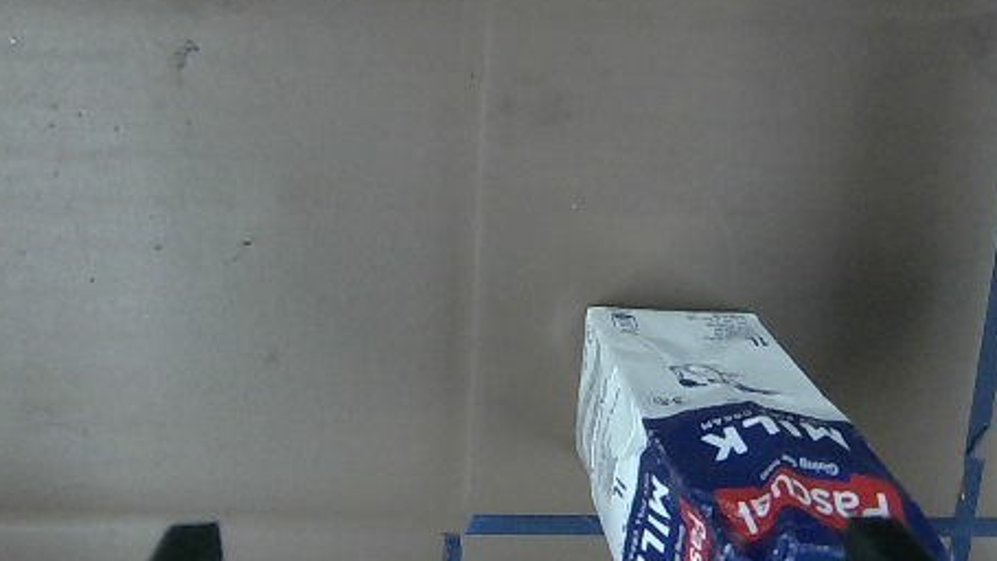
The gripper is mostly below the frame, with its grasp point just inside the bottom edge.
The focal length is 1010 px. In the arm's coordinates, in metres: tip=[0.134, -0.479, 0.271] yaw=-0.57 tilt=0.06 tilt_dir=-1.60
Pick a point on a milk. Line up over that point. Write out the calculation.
Milk: pixel (732, 509)
Where the gripper would land: (461, 222)
Error right in the image ≈ 0.069 m
Error up in the image ≈ -0.053 m
Image right, in the arm's axes = (cos(yaw), sin(yaw)) = (cos(-0.57), sin(-0.57)) = (0.842, -0.540)
Image up, in the arm's axes = (-sin(yaw), cos(yaw)) = (0.540, 0.842)
Move = error right * image right + error up * image up = 0.069 * (0.842, -0.540) + (-0.053) * (0.540, 0.842) = (0.029, -0.082) m
Goal = tip + move = (0.134, -0.479) + (0.029, -0.082) = (0.163, -0.561) m
Length of the move = sqrt(0.029^2 + (-0.082)^2) = 0.087 m
Lined up before the move (within 0.02 m)? 0.087 >= 0.02, so no
